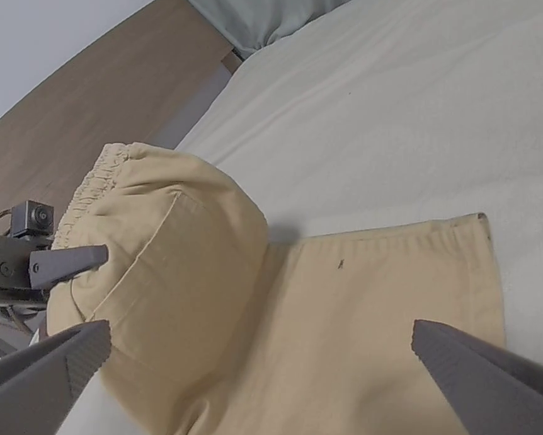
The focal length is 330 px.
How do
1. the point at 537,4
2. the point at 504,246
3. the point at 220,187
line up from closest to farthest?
the point at 504,246
the point at 220,187
the point at 537,4

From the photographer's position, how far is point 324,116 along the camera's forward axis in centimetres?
52.8

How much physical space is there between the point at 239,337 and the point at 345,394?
0.406ft

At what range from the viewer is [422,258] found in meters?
0.240

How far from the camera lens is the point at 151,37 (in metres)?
1.116

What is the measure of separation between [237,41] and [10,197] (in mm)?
1100

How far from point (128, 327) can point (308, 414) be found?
0.148m

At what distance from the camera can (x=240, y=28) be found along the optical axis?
1.282 meters

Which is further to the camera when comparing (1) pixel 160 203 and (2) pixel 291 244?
(2) pixel 291 244

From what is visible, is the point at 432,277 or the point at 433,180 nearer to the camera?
the point at 432,277

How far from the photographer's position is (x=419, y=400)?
0.631 ft

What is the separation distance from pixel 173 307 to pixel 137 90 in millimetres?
1069

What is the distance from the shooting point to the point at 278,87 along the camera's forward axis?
798mm

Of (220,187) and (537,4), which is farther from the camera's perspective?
(537,4)

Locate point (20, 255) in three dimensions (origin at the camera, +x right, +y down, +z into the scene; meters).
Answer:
(-0.194, 0.036, 0.216)

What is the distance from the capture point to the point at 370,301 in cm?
25.9

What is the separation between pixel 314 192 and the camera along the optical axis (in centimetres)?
41.3

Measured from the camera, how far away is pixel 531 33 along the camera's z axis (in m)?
0.300

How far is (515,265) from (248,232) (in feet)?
0.700

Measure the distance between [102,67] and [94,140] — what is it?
0.276 m

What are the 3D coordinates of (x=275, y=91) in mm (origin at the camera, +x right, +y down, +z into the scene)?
(12, -318, 789)

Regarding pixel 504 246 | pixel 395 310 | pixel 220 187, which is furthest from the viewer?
pixel 220 187

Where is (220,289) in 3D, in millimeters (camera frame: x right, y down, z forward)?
(-42, 61, 272)
